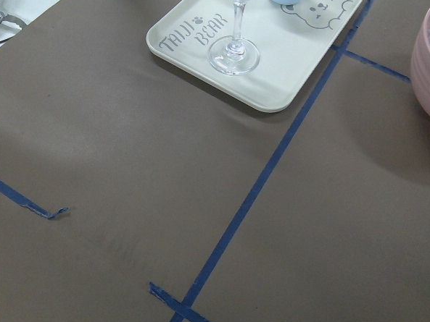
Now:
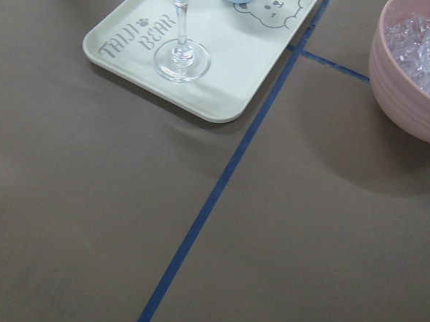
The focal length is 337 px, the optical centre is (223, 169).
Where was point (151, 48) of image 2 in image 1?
[206, 43]
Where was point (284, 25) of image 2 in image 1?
[328, 26]
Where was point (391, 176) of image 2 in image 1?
[428, 168]
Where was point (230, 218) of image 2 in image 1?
[277, 198]
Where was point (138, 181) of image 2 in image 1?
[195, 160]
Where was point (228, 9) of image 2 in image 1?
[276, 9]
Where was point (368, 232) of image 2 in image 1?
[405, 217]
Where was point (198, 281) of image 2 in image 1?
[249, 250]
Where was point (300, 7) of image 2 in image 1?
[344, 10]
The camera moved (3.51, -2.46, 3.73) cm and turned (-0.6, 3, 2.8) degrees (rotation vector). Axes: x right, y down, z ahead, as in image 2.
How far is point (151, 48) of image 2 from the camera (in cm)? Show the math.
In image 1: (206, 43)
Lens distortion: small
Without the rotation = (206, 43) rotated by (0.6, -3, -2.8) degrees = (182, 40)
Disparity in x = 182 - 151 = 31 px
Pixels from centre = 182 - 223 = -41 px
Depth = (focal length * move right - pixels from centre * move ahead) / disparity = (337 * 3.51 - (-41) * 3.73) / 31 = (1182.87 - (-152.93)) / 31 = 1335.8 / 31 = 43.1 cm
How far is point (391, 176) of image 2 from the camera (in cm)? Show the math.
In image 1: (428, 168)
Lens distortion: small
Without the rotation = (428, 168) rotated by (0.6, -3, -2.8) degrees = (404, 155)
Disparity in y = 155 - 176 = -21 px
Pixels from centre = 155 - 169 = -14 px
Depth = (focal length * move down - pixels from centre * move ahead) / disparity = (337 * (-2.46) - (-14) * 3.73) / (-21) = (-829.02 - (-52.22)) / (-21) = -776.8 / (-21) = 37.0 cm
